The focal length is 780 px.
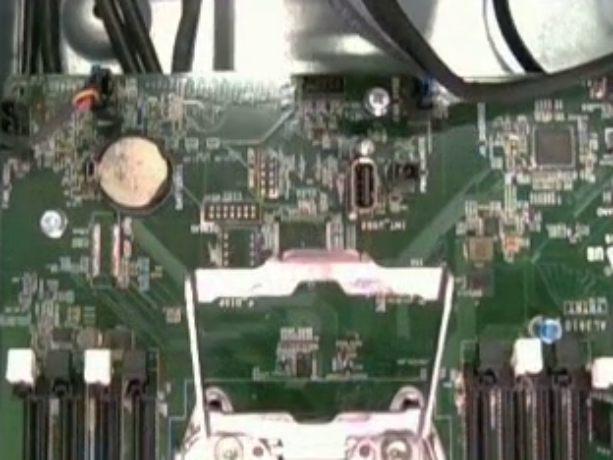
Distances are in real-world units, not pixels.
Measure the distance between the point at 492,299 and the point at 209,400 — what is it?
0.282 feet

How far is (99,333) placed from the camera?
221 millimetres

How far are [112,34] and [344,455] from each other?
14.3cm

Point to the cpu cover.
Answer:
[321, 278]

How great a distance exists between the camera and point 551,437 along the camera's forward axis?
8.63 inches

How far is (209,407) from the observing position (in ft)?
0.72

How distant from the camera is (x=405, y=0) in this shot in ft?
0.82

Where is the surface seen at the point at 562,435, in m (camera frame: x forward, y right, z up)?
(0.219, 0.071, -0.057)

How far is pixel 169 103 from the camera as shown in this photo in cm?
22.9

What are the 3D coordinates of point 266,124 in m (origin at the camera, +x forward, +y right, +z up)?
(0.230, -0.012, 0.031)

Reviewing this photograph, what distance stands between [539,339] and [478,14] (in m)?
0.10

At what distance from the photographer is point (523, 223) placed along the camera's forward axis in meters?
0.23

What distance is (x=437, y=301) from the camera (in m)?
0.23

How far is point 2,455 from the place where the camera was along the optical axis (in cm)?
21.5
